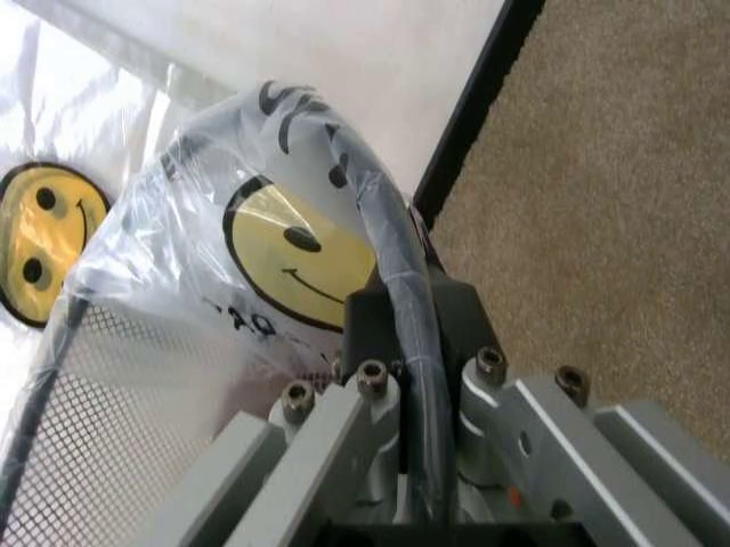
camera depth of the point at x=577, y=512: 6.3 cm
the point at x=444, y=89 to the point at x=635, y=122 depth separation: 9.7 cm
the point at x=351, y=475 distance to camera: 7.6 cm
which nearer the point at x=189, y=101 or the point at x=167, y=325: the point at x=167, y=325
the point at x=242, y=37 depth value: 34.2 cm
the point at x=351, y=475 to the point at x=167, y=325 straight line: 16.3 cm
